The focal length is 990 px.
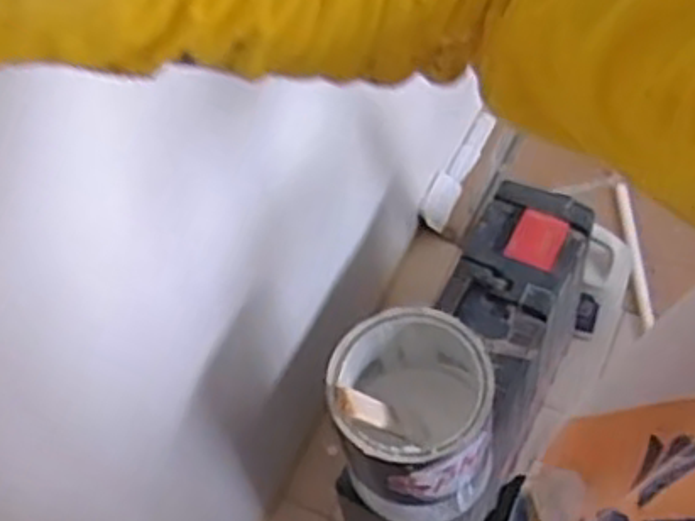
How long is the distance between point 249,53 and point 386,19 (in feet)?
0.162

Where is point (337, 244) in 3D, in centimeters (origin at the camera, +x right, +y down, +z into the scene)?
(-1.7, -3.1, 178.9)

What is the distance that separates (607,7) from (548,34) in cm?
2.1

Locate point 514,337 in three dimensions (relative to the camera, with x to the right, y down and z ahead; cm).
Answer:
(22.3, 10.1, 131.4)

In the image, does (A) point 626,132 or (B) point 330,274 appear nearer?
(A) point 626,132

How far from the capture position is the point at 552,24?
324mm

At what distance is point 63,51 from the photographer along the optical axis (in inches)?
11.80

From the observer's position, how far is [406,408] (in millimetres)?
1133

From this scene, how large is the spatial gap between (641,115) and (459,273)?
1.062 metres

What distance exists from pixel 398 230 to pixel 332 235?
12.8 cm

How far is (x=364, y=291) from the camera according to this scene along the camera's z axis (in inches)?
72.75

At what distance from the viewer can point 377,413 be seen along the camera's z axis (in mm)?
1057

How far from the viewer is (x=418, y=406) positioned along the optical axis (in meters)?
1.154

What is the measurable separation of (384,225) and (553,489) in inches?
56.98

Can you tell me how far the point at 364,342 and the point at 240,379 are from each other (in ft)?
1.496

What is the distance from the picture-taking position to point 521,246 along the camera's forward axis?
1382 millimetres

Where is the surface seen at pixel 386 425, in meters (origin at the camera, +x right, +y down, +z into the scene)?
(0.043, 0.176, 1.082)

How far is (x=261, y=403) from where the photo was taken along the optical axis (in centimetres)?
154.3

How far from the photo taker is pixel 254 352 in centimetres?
151.5
